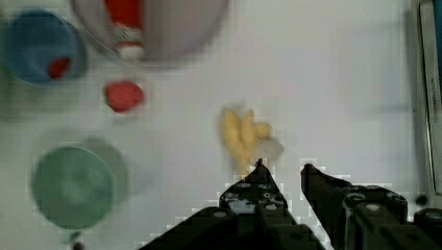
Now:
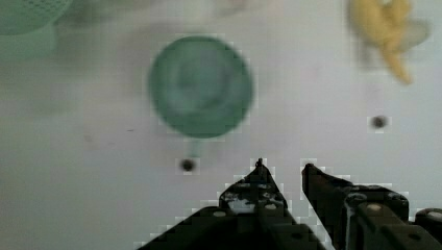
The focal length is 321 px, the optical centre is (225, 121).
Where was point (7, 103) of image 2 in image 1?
out of view
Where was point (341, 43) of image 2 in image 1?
out of view
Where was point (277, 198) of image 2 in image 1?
on the gripper
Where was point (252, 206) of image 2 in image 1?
on the gripper
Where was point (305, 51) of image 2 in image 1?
out of view
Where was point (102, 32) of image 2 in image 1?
out of view
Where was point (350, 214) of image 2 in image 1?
on the gripper
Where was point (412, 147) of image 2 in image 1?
out of view
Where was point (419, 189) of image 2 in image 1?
out of view
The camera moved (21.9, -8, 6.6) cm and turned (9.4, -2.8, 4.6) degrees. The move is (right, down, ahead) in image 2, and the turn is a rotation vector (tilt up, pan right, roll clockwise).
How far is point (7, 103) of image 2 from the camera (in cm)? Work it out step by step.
Match in image 1: out of view, so can't triangulate
Depth ≈ 44.4 cm
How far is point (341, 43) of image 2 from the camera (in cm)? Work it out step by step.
Match in image 1: out of view, so can't triangulate
Depth ≈ 46.1 cm
